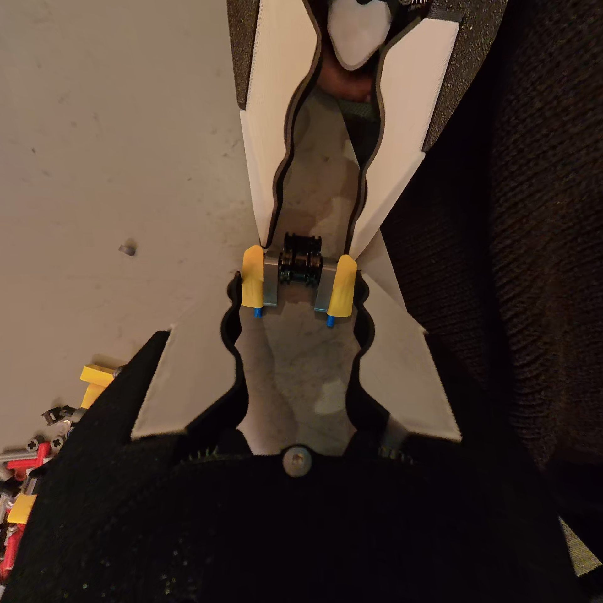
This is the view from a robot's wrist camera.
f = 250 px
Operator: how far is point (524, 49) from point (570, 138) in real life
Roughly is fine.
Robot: 5 centimetres
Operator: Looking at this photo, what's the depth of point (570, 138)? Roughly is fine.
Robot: 10 centimetres
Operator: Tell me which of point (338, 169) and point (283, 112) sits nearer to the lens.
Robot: Point (283, 112)
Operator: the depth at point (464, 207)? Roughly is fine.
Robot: 16 centimetres
